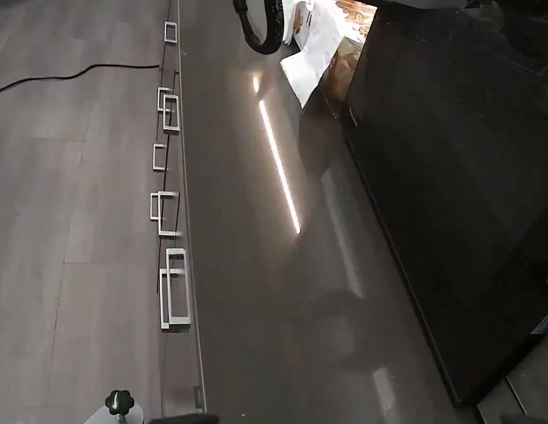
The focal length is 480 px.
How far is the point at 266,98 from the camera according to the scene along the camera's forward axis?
66.5cm

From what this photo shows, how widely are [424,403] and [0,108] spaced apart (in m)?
2.189

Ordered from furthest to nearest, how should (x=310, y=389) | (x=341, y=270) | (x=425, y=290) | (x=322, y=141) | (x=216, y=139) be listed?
(x=322, y=141)
(x=216, y=139)
(x=341, y=270)
(x=425, y=290)
(x=310, y=389)

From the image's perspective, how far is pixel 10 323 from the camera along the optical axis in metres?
1.270

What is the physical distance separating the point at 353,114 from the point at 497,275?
0.339 meters

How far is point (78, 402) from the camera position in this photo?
44.21 inches

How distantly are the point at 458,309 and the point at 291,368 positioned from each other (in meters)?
0.141

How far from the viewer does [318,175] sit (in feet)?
1.805

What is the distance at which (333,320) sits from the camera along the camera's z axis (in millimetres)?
388

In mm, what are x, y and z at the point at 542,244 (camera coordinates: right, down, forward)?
(168, 16, 275)

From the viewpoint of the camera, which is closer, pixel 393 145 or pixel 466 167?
pixel 466 167

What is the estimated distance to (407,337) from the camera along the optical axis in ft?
1.273

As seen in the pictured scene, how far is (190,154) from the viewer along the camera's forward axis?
525 millimetres

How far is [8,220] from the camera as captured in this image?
5.128 feet

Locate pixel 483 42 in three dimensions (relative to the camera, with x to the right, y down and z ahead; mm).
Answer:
(157, -135, 355)

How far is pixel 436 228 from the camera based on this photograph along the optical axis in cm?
39.7

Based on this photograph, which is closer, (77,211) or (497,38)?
(497,38)

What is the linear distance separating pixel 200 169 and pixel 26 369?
961 millimetres

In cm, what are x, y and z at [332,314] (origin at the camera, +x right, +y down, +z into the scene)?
(4.7, 8.4, 39.3)

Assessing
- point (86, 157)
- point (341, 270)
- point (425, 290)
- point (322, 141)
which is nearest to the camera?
point (425, 290)

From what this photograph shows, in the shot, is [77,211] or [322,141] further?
[77,211]

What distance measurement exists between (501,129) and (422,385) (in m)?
0.206

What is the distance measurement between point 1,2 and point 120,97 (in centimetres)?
200.1
